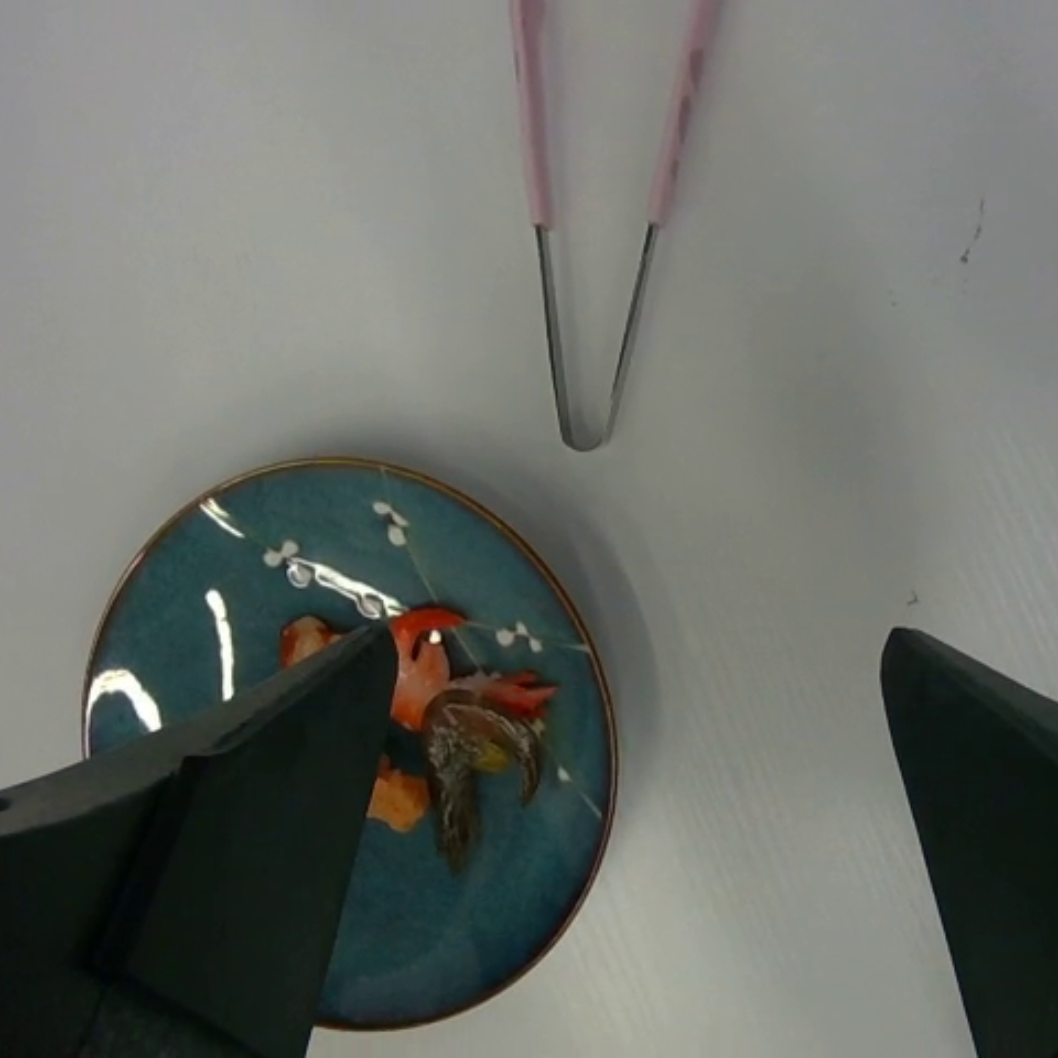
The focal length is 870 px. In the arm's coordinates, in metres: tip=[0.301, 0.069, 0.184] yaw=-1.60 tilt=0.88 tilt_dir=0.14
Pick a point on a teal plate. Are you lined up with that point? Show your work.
Teal plate: pixel (340, 541)
Spot straight below the gripper: (736, 588)
Gap right in the picture: about -0.149 m
Gap up in the picture: about 0.019 m
Picture right, in the arm's axes = (cos(yaw), sin(yaw)) = (cos(-1.60), sin(-1.60)) = (-0.029, -1.000)
Picture up, in the arm's axes = (-sin(yaw), cos(yaw)) = (1.000, -0.029)
Move = gap right * picture right + gap up * picture up = -0.149 * (-0.029, -1.000) + 0.019 * (1.000, -0.029) = (0.023, 0.148) m
New position = tip + move = (0.301, 0.069) + (0.023, 0.148) = (0.324, 0.217) m
Distance to move = sqrt(0.023^2 + 0.148^2) = 0.150 m
Lined up (within 0.02 m)? 0.150 >= 0.02, so no
